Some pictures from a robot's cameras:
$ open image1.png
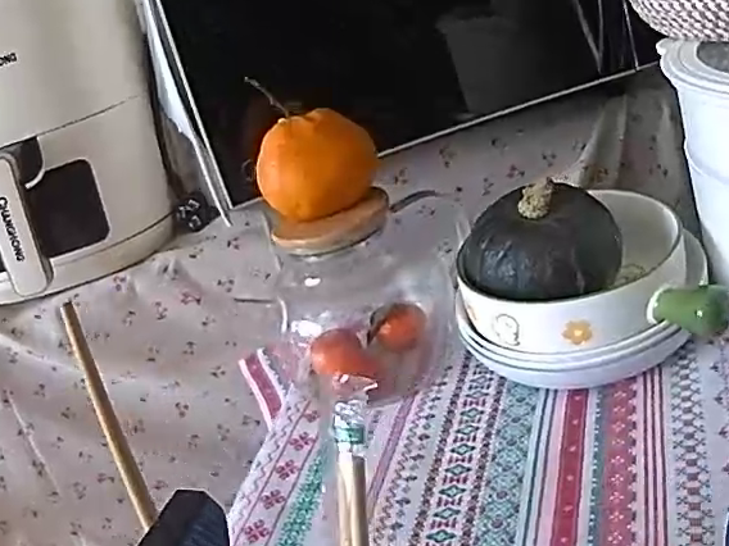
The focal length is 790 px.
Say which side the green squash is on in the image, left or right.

right

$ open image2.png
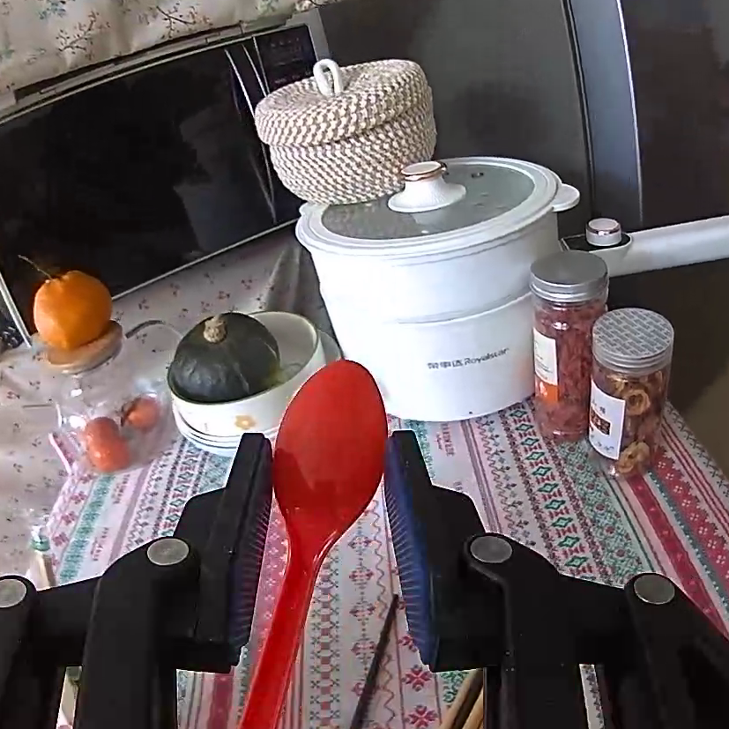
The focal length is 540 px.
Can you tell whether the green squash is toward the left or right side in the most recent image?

left

